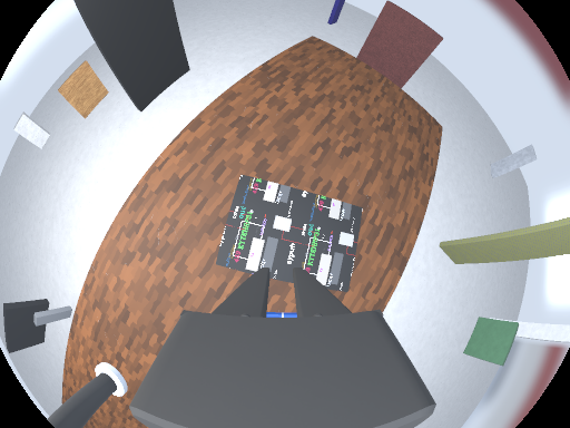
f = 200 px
nearer the camera, pixel (468, 235) or pixel (387, 167):
pixel (387, 167)
nearer the camera, pixel (226, 105) or the book @ (290, 233):
book @ (290, 233)
nearer the camera, pixel (104, 304) or pixel (415, 262):
pixel (104, 304)
nearer the camera, pixel (262, 52) or pixel (198, 147):
pixel (198, 147)
